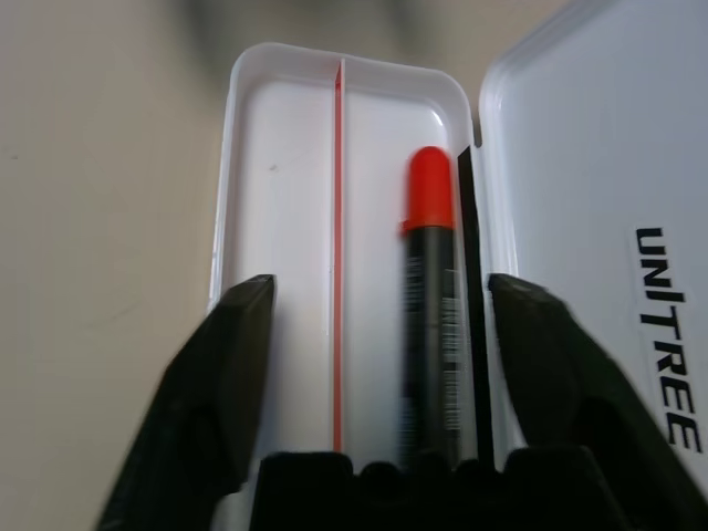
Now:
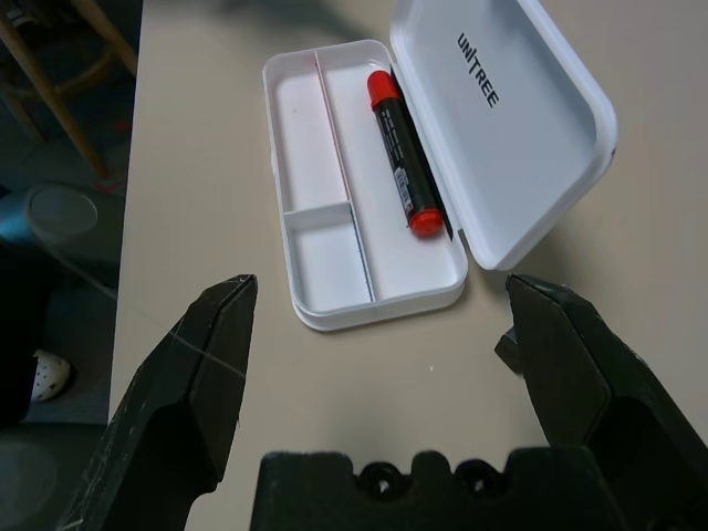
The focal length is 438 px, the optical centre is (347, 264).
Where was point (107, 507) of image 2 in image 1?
on the gripper
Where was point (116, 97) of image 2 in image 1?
out of view
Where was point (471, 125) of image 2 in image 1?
hidden
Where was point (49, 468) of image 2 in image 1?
out of view
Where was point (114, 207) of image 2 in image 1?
out of view
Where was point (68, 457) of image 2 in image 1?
out of view
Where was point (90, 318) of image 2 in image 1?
out of view
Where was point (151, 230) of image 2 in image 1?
out of view
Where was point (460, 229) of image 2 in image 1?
out of view
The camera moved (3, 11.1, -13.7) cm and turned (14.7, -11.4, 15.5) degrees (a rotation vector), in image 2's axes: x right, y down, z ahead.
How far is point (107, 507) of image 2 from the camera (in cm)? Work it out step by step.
Match in image 1: it moves with the camera, so can't triangulate
Estimated depth ≈ 6.4 cm
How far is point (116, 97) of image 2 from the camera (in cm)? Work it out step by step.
Match in image 1: out of view, so can't triangulate
Estimated depth ≈ 157.5 cm
